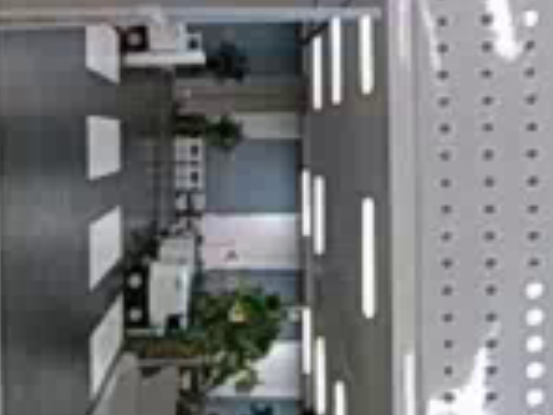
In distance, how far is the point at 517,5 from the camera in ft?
1.664

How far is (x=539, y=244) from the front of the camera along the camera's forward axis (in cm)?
52.4

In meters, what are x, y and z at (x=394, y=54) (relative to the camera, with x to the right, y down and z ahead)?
(0.069, -0.093, 0.504)

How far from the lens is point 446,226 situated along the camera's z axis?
1.696ft

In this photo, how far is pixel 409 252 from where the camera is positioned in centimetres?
51.6

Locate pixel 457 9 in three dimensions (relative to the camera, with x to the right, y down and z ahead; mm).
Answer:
(107, -120, 504)

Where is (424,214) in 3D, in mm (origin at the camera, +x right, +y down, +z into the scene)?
(86, 3, 515)

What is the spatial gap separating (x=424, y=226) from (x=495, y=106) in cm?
8.3

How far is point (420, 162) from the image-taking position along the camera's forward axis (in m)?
0.511

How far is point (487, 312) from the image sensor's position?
52.6cm

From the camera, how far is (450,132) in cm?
51.1

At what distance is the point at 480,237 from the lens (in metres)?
0.520

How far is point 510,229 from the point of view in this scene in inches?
20.52
